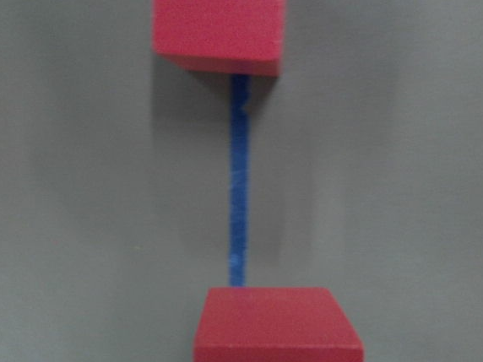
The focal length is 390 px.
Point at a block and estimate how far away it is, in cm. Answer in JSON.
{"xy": [273, 344], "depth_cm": 11.5}
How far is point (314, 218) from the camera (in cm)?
20.8
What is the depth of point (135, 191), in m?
0.22
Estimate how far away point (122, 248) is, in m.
0.22
